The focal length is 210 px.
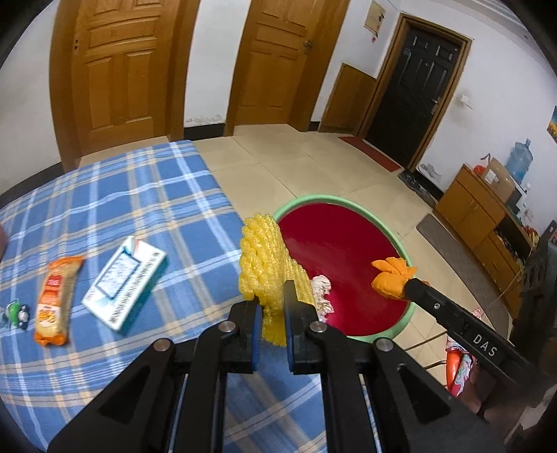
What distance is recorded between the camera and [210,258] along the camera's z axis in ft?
0.690

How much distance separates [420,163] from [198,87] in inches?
94.11

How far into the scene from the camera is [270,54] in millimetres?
1425

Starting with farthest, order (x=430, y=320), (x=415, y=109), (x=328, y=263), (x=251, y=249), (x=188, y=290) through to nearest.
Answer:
(x=415, y=109)
(x=430, y=320)
(x=328, y=263)
(x=188, y=290)
(x=251, y=249)

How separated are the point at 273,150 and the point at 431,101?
2.008 meters

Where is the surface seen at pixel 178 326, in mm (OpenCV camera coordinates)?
(-83, 82, 157)

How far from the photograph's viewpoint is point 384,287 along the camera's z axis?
0.177 metres

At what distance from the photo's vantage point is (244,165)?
1.388m

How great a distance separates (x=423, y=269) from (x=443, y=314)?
128.1 centimetres

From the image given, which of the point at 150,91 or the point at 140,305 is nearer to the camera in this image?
the point at 140,305

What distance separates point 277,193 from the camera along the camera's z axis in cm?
125.9

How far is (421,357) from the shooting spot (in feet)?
2.310

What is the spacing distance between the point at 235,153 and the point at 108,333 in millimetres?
1507

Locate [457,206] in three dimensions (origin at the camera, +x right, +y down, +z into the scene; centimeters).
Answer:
(163.6, -21.5, 141.1)

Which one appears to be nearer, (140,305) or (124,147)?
(140,305)

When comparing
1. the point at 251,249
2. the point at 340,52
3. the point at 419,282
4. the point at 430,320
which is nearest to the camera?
the point at 251,249

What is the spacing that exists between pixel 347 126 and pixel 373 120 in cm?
40.7

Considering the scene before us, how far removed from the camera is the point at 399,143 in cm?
218.9

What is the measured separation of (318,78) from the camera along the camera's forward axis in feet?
5.526

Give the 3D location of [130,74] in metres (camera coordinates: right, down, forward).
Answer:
(-1.024, -1.094, 0.927)

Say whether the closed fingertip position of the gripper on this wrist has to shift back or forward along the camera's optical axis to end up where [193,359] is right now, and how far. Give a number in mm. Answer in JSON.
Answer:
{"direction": "back", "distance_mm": 75}

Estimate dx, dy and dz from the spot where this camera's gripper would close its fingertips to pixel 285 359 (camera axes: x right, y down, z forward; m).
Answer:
(0.008, 0.074, 0.029)

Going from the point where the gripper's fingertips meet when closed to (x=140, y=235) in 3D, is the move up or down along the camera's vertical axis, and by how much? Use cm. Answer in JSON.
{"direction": "up", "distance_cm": 3.0}

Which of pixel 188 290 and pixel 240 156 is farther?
pixel 240 156

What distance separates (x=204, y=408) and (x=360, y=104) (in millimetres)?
2926

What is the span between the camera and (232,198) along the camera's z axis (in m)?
1.140

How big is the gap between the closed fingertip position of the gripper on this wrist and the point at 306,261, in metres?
0.329
